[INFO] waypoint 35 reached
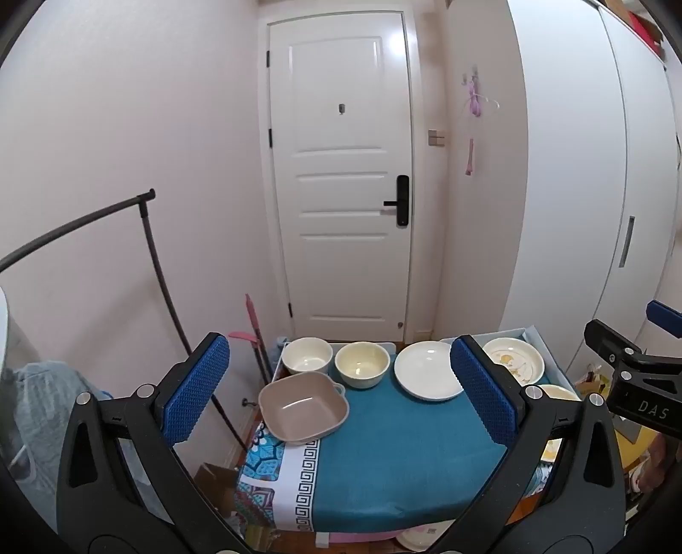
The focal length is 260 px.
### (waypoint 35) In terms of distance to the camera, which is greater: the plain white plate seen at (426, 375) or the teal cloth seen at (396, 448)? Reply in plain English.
Of the pair the plain white plate seen at (426, 375) and the teal cloth seen at (396, 448), the one farther out is the plain white plate.

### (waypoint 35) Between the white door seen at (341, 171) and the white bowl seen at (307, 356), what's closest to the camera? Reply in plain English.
Depth-wise, of the white door seen at (341, 171) and the white bowl seen at (307, 356), the nearer is the white bowl.

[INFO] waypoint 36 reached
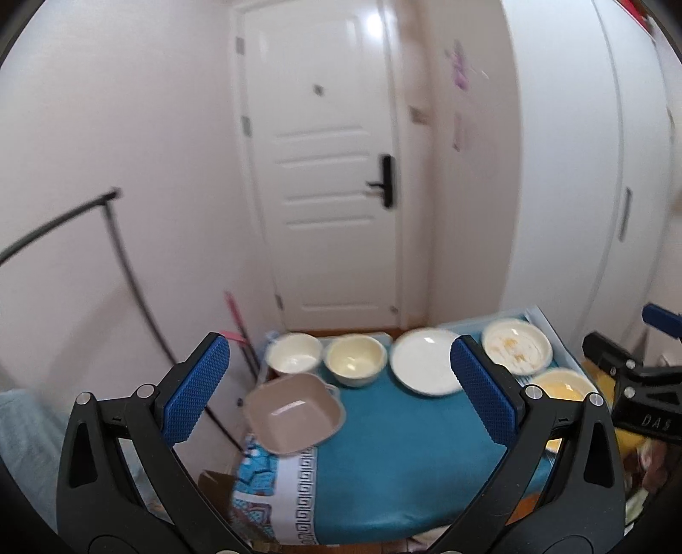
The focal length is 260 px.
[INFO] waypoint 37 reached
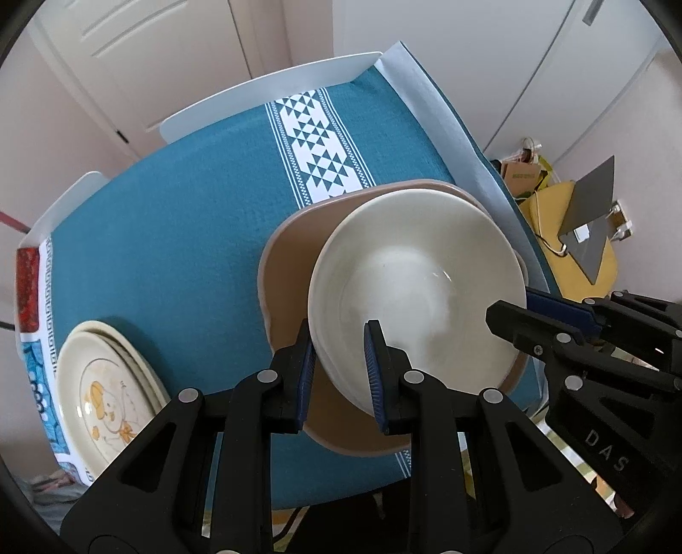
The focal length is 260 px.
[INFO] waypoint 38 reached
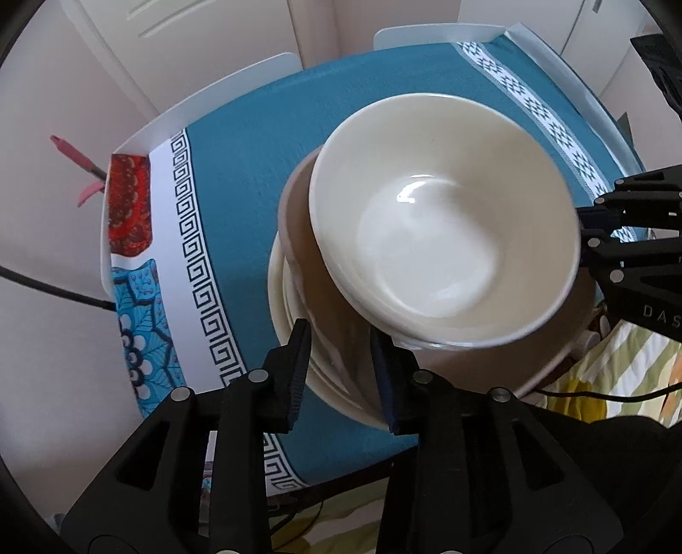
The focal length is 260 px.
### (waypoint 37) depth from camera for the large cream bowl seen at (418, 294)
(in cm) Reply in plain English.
The z-distance from the camera to the large cream bowl seen at (418, 294) is 14.7 centimetres.

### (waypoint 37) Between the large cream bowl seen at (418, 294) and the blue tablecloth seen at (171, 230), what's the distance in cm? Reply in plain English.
Straight-line distance, the large cream bowl seen at (418, 294) to the blue tablecloth seen at (171, 230): 20.9 centimetres.

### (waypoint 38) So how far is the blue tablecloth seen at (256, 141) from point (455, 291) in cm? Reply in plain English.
Measured in 3D, the distance from the blue tablecloth seen at (256, 141) to point (455, 291) is 21.5 centimetres.

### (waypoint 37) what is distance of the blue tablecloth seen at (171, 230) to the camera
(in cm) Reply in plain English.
The blue tablecloth seen at (171, 230) lies at roughly 19.7 centimetres from the camera.

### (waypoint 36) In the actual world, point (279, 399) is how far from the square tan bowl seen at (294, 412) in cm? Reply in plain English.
Measured point to point, point (279, 399) and the square tan bowl seen at (294, 412) are 3.5 centimetres apart.

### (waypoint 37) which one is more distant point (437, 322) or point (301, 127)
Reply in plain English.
Between point (301, 127) and point (437, 322), the one that lies farther from the camera is point (301, 127).

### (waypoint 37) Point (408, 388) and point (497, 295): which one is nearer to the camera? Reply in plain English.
Between point (408, 388) and point (497, 295), the lens is nearest to point (408, 388).

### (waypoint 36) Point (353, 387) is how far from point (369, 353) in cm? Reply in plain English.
The 3D distance between point (369, 353) and point (353, 387) comes to 7.3 centimetres.

